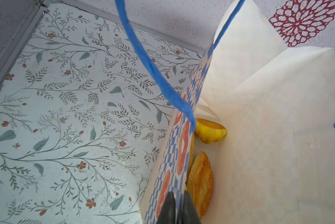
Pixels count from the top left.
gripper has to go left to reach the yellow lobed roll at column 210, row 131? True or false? False.
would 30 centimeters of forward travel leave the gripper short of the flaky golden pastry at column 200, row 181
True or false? False.
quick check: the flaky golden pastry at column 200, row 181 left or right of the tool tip Right!
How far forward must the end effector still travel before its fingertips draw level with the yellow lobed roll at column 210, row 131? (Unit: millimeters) Something like 221 millimeters.
